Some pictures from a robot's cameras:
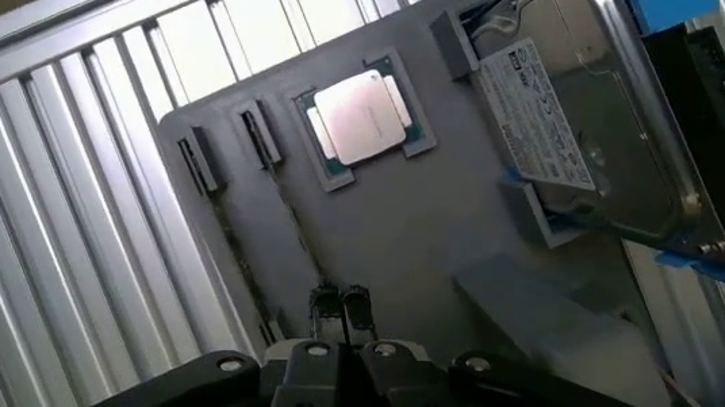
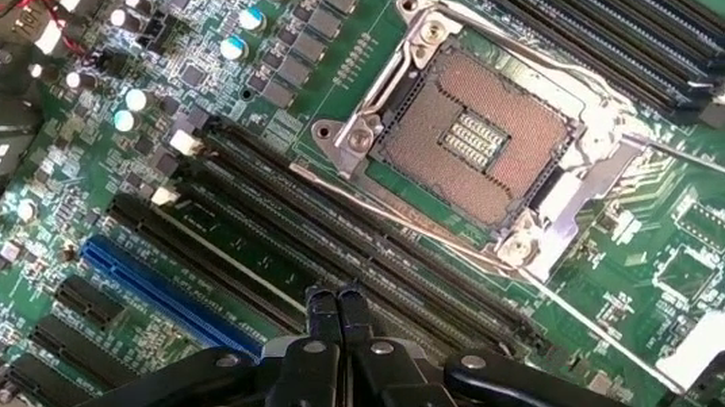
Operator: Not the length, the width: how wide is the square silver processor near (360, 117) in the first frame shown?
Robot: Around 4.4 cm
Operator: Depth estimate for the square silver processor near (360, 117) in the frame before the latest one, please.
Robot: Around 27.6 cm
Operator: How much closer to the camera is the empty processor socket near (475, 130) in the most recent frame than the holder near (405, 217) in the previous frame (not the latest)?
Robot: 9.5 cm
